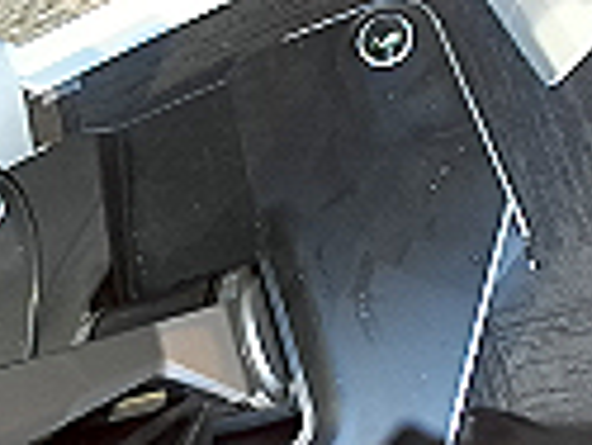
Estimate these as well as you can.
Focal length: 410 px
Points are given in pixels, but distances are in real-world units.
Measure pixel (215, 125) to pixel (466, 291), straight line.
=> 344 mm.
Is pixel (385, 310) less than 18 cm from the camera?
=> No.
